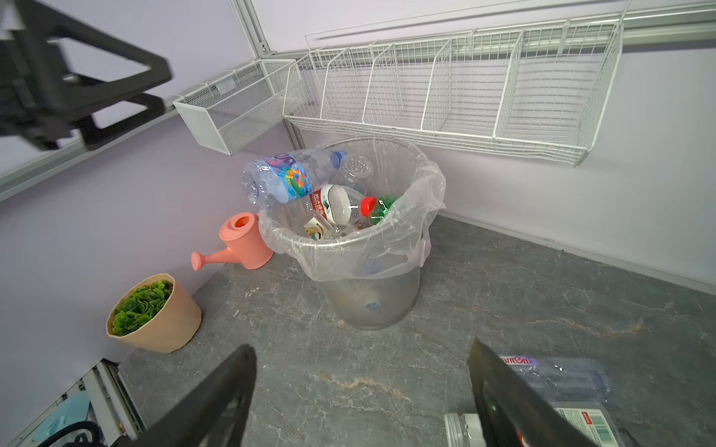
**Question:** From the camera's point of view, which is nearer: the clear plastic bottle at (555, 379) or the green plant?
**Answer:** the clear plastic bottle

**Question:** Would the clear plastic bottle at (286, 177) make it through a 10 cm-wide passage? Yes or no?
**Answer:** yes

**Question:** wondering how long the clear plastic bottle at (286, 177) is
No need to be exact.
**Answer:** 17 cm

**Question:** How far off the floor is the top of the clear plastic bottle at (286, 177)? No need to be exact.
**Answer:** 33 cm

